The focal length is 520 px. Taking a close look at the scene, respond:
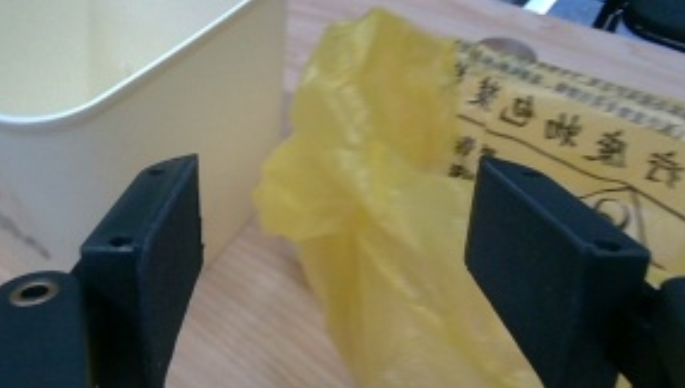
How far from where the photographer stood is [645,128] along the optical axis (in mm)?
225

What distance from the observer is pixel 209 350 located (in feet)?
0.830

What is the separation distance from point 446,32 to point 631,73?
0.485 feet

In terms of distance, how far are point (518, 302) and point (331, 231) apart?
12.0 cm

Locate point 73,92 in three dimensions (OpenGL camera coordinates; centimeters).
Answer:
(-17.7, 6.7, -32.2)

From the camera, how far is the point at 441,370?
19.1 cm

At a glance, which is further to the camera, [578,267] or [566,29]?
[566,29]

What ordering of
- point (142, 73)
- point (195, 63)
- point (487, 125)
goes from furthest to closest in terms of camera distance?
point (487, 125) → point (195, 63) → point (142, 73)

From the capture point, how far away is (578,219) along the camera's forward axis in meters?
0.082

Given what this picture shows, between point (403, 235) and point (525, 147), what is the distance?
10.0 cm

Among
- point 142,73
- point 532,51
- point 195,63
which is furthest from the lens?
point 532,51

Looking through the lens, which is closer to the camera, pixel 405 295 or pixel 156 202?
pixel 156 202

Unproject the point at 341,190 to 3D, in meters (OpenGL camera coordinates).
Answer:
(-0.001, 0.002, -0.201)

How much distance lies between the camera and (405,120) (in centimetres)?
25.0

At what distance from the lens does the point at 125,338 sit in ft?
0.231

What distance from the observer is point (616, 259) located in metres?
0.073

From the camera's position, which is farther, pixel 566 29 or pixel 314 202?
pixel 566 29

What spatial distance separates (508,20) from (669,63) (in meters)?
0.130

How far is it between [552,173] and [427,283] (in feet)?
0.321

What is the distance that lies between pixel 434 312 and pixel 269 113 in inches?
5.45

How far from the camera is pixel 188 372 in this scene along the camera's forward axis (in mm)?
245

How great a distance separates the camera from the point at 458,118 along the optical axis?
271mm

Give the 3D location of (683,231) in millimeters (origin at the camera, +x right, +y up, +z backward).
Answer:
(138, -15, -228)
